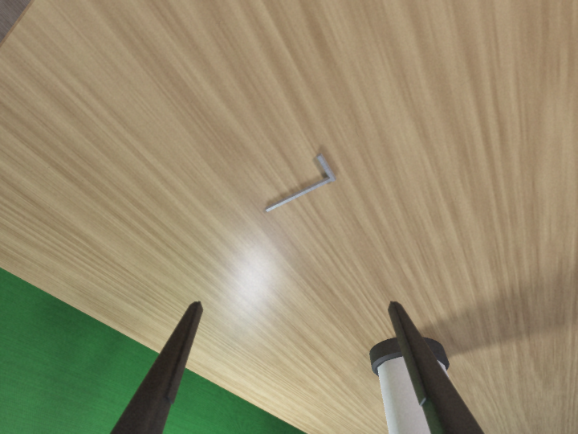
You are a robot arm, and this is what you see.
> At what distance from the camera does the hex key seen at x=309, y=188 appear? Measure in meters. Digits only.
0.19
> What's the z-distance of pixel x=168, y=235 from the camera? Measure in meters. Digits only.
0.23
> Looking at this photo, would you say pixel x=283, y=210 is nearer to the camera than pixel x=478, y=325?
yes
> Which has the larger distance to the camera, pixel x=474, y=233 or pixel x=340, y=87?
pixel x=474, y=233
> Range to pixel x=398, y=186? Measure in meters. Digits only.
0.18
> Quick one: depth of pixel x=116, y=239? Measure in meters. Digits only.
0.24
